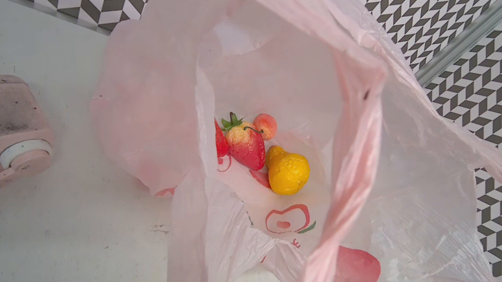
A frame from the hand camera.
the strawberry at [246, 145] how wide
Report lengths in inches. 2.0 in wide.
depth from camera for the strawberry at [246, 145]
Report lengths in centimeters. Depth: 41.7 cm.
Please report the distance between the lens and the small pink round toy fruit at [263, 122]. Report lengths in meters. Depth: 0.433 m.
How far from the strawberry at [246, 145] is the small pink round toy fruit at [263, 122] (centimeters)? Best guess: 4.5 cm.
